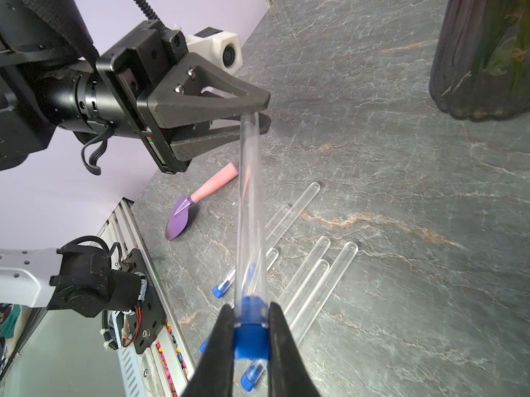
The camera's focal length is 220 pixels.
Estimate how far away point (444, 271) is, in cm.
20.2
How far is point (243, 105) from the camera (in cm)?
15.7
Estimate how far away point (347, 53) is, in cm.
38.0
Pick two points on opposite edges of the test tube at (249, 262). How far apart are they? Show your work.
True size ~ 13.3 cm
Edges: (248, 113), (251, 358)
Size in pixels = sqrt((251 - 248)**2 + (358 - 113)**2) = 245 px
